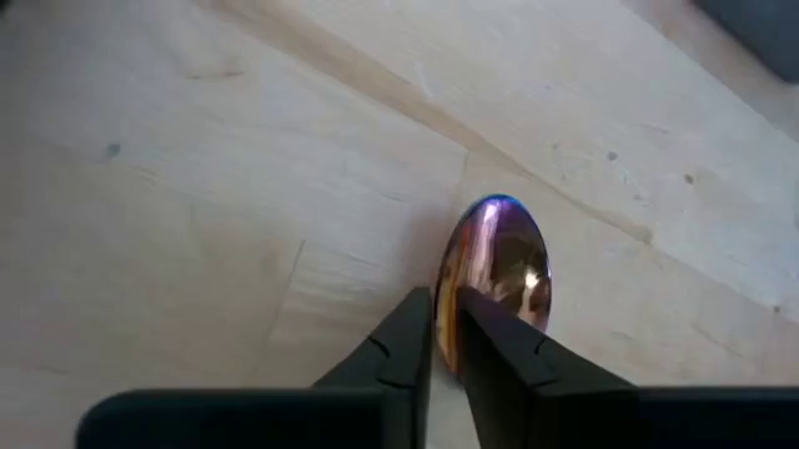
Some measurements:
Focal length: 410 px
From the current fingertip position, the shiny spoon seen at (x=497, y=260) is reached by moving 1.7 cm to the right, 0.7 cm up and 1.0 cm forward.
